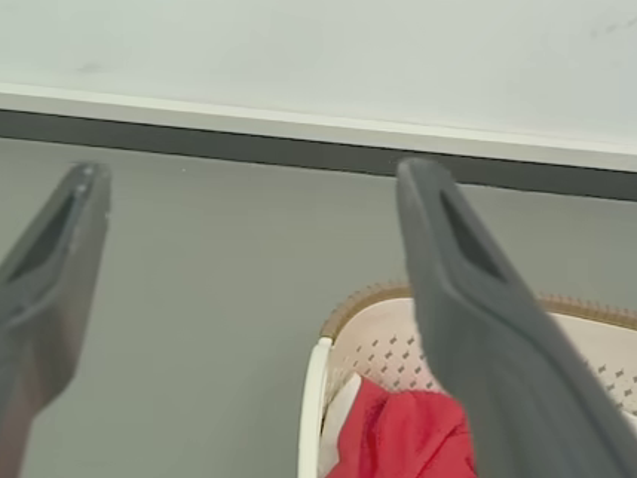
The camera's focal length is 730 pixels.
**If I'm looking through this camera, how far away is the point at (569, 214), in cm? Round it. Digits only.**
79

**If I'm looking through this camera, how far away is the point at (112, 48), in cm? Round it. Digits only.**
67

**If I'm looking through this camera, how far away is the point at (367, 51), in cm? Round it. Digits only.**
68

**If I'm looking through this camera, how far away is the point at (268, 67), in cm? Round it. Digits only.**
69

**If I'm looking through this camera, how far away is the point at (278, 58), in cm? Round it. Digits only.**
68

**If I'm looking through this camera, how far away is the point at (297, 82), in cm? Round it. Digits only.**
70

